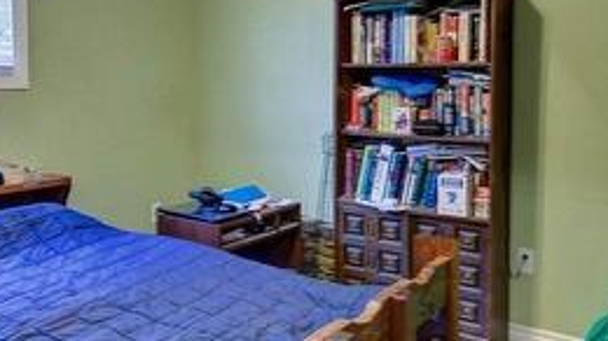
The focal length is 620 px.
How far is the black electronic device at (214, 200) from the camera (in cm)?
313.9
